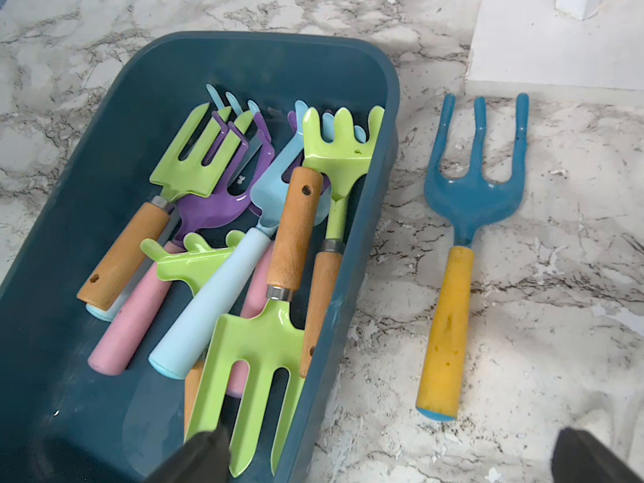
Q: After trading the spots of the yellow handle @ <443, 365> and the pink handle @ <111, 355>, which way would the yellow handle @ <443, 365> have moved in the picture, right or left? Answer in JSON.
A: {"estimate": "left"}
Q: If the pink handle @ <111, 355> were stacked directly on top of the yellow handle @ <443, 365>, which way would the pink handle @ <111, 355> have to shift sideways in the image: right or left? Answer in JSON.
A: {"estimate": "right"}
